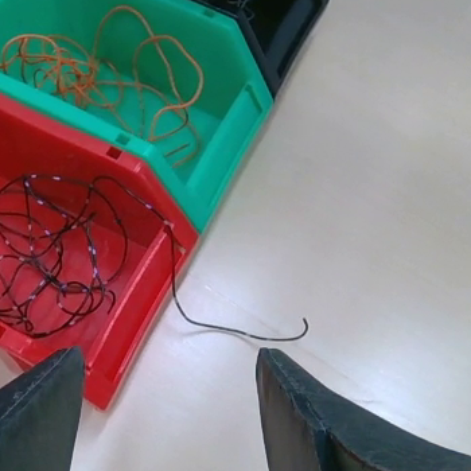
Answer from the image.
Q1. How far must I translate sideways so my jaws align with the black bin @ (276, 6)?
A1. 7.6 cm right

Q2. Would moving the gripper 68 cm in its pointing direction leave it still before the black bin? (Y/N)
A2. N

